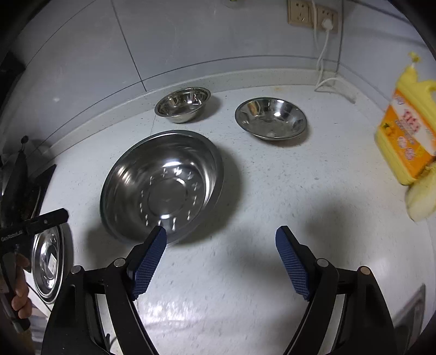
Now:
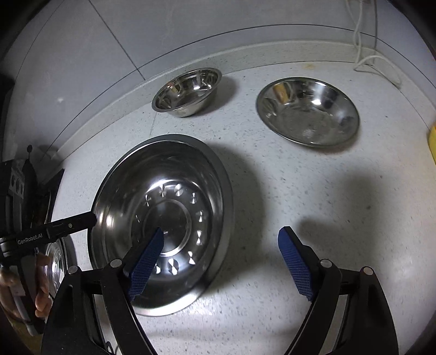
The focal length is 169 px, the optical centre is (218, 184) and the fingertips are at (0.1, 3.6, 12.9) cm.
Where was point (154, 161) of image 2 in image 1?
[160, 149]
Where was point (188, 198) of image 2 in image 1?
[185, 176]
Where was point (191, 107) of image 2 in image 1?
[186, 115]
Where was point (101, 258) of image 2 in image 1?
[111, 222]
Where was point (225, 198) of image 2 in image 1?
[218, 173]
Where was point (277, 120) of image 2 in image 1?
[249, 127]
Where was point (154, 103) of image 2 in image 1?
[157, 109]
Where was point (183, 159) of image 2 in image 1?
[185, 148]
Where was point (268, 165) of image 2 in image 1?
[242, 154]
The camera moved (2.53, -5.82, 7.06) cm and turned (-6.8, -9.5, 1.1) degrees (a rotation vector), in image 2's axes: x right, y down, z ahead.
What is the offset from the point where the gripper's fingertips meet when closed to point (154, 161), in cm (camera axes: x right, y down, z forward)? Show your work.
Match in image 1: (160, 149)
Lens distortion: small
With the camera's turn undone = (160, 149) rotated by (6.8, 9.5, -1.1) degrees = (188, 130)
Parallax in x = 188 − 154 = 34 px
Pixels from centre = 188 − 218 = -30 px
Depth = (focal length × move right − pixels from centre × move ahead) ÷ parallax = (169 × 2.53 − (-30) × 7.06) ÷ 34 = (427.57 − (-211.8)) ÷ 34 = 639.37 ÷ 34 = 18.8 cm
Right of the camera ≈ -7.6 cm
Down from the camera ≈ -2.7 cm
From the fingertips = (right, down, depth) − fingertips = (-7.6, -2.7, 18.8) − (0.1, 3.6, 12.9) = (-7.7, -6.3, 5.9) cm
Between the fingers? no
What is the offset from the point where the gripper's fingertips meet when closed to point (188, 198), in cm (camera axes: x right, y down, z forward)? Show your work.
Match in image 1: (185, 176)
Lens distortion: small
With the camera's turn undone = (185, 176) rotated by (6.8, 9.5, -1.1) degrees = (213, 156)
Parallax in y = 156 − 198 = -42 px
Pixels from centre = 156 − 184 = -28 px
Depth = (focal length × move down − pixels from centre × move ahead) ÷ parallax = (169 × (-5.82) − (-28) × 7.06) ÷ (-42) = (-983.58 − (-197.68)) ÷ (-42) = -785.9 ÷ (-42) = 18.7 cm
Right of the camera ≈ -3.5 cm
Down from the camera ≈ 1.6 cm
From the fingertips = (right, down, depth) − fingertips = (-3.5, 1.6, 18.7) − (0.1, 3.6, 12.9) = (-3.6, -2.0, 5.8) cm
Between the fingers? no
